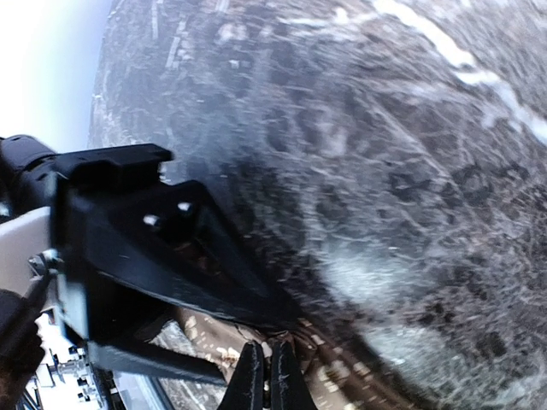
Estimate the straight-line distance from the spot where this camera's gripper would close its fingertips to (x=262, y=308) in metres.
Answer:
0.017

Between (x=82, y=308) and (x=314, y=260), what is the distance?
0.307 feet

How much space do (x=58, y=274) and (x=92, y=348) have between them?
0.036 m

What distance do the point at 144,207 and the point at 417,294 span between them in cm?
9.6

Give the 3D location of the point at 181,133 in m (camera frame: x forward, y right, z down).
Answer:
(0.177, -0.053, -0.046)

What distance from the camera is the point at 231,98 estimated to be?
0.442ft

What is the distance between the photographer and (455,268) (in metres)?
0.065

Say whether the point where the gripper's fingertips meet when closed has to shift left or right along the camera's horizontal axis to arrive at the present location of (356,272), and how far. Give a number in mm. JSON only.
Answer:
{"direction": "right", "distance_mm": 29}

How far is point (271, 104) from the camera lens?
11.5 centimetres

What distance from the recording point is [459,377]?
0.062 meters

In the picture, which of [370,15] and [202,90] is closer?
[370,15]

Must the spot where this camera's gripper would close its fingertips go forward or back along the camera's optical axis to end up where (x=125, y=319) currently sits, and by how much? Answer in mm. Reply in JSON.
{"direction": "forward", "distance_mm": 28}

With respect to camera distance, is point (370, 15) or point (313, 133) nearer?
point (370, 15)

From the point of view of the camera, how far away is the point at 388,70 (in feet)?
0.248

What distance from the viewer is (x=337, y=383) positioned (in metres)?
0.082

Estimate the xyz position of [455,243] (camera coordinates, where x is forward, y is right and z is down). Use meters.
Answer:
(0.066, 0.050, 0.010)

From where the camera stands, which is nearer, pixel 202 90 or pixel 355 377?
pixel 355 377

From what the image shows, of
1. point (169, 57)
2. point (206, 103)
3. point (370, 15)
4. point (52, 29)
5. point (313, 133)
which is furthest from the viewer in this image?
point (52, 29)

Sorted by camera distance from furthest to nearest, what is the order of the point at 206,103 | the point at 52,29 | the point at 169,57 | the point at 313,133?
1. the point at 52,29
2. the point at 169,57
3. the point at 206,103
4. the point at 313,133

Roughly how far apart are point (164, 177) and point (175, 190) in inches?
3.48

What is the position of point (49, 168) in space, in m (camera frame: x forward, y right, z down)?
(0.124, -0.113, -0.019)

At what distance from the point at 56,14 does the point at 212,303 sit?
65.6 centimetres

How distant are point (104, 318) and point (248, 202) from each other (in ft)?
0.277

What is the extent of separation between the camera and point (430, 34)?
64 mm

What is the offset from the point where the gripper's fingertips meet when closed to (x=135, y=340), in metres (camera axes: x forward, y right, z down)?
(0.019, -0.058, 0.008)

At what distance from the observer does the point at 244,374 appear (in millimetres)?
71

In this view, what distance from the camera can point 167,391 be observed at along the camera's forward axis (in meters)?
0.261
